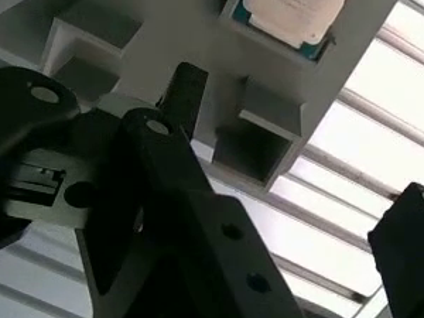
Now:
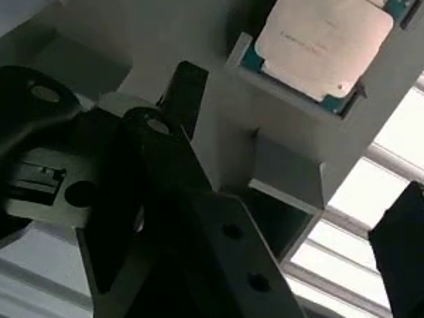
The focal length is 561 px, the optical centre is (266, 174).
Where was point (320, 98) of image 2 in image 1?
[297, 45]
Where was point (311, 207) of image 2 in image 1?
[291, 134]
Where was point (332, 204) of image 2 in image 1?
[313, 142]
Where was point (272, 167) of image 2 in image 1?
[258, 101]
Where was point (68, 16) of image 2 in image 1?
out of view
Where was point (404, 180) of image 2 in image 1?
[373, 121]
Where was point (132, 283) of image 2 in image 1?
on the gripper
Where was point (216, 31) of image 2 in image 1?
out of view
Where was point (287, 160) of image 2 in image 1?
[272, 100]
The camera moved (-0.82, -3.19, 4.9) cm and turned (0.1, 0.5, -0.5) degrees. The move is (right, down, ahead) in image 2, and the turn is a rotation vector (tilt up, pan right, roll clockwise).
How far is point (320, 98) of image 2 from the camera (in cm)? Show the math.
Same point in image 1: (297, 45)
Lens distortion: small
Without the rotation = (297, 45) rotated by (-0.1, -0.5, 0.5) degrees = (293, 46)
Shift in y = 46 - 98 = -52 px
Pixels from centre = 46 - 174 = -128 px
Depth = (focal length * move down - pixels from centre * move ahead) / shift = (561 * (-3.19) - (-128) * 4.9) / (-52) = (-1789.59 - (-627.2)) / (-52) = -1162.39 / (-52) = 22.4 cm
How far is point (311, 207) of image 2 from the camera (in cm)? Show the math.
Same point in image 1: (291, 134)
Lens distortion: small
Without the rotation = (291, 134) rotated by (-0.1, -0.5, 0.5) degrees = (286, 135)
Shift in y = 135 - 207 = -72 px
Pixels from centre = 135 - 174 = -39 px
Depth = (focal length * move down - pixels from centre * move ahead) / shift = (561 * (-3.19) - (-39) * 4.9) / (-72) = (-1789.59 - (-191.1)) / (-72) = -1598.49 / (-72) = 22.2 cm
